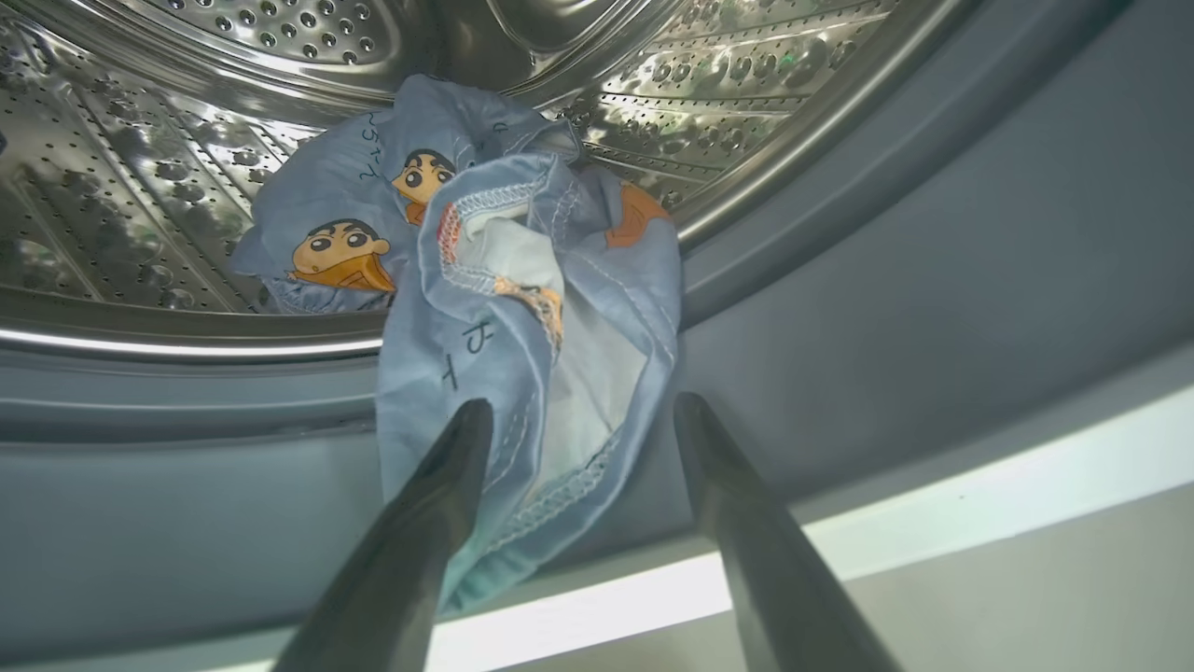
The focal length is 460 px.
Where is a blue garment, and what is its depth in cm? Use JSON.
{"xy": [522, 308], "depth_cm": 10.9}
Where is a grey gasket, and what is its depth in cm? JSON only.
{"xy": [933, 281], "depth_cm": 8.6}
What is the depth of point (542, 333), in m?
0.107
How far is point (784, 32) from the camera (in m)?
0.257
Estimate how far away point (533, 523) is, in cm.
10.3
